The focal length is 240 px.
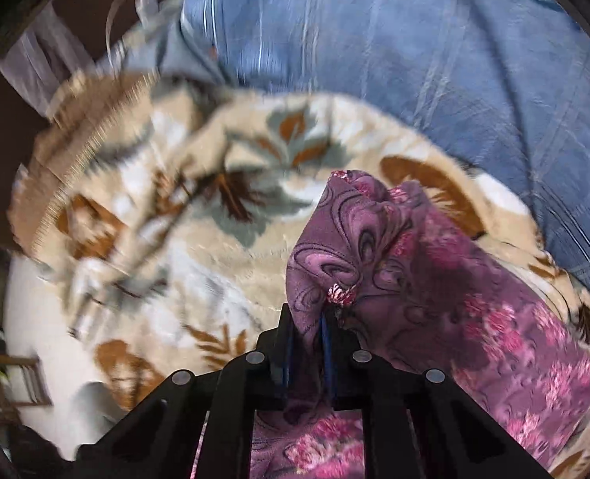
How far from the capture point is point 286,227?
0.758ft

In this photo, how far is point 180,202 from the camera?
0.837 ft

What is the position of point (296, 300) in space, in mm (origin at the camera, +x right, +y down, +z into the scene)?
(1, 28, 110)

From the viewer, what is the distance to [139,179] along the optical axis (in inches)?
10.11

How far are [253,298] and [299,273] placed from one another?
0.117 metres

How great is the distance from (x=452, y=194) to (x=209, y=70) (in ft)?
1.269

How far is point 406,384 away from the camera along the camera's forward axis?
65 mm

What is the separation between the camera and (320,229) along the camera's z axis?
0.127 metres

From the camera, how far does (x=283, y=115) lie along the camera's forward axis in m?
0.257

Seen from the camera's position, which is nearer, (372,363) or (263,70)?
(372,363)

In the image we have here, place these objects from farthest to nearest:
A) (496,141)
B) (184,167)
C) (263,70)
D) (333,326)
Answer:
(263,70) > (184,167) > (496,141) > (333,326)

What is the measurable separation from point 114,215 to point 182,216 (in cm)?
11.9

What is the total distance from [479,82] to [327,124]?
0.181 metres

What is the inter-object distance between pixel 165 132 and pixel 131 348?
11.03 inches

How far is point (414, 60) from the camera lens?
178 millimetres

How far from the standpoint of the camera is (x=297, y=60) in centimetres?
25.7

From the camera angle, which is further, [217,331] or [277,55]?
[277,55]

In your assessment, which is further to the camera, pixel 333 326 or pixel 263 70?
pixel 263 70

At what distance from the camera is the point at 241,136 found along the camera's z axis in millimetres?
259

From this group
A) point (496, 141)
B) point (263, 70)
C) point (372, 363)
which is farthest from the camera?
point (263, 70)

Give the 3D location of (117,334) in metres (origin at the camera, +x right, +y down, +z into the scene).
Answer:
(-0.236, 0.122, 0.237)

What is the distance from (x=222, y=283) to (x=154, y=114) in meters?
0.254

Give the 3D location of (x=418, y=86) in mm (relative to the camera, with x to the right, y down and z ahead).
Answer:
(131, -167, 198)
